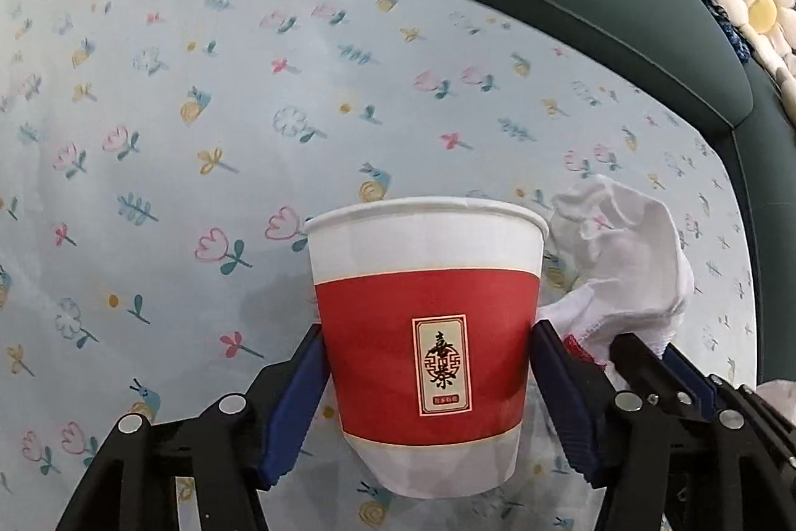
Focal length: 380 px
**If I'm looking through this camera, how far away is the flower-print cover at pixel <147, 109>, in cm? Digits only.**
14.0

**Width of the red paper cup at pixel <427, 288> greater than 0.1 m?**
nope

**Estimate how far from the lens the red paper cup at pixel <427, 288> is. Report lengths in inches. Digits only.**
3.9

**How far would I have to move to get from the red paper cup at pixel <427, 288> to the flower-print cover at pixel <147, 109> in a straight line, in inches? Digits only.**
6.3

